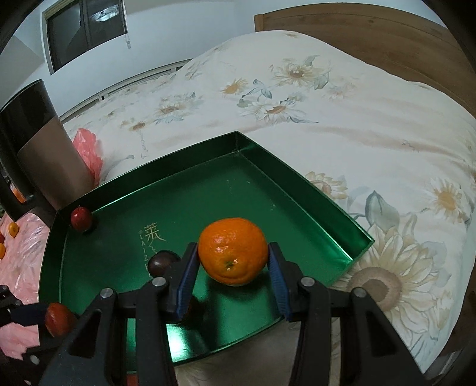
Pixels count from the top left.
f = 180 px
Suppose the red fruit at column 81, row 217 gets carried past the orange at column 232, row 246 to its far side. Would it go right or left across the image? Answer in JSON.
Answer:
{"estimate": "right"}
If this photo were rotated 180 degrees, would the red fruit at column 81, row 217 end up to the right or left of the orange at column 232, row 246? Answer in JSON.
Answer:
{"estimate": "right"}
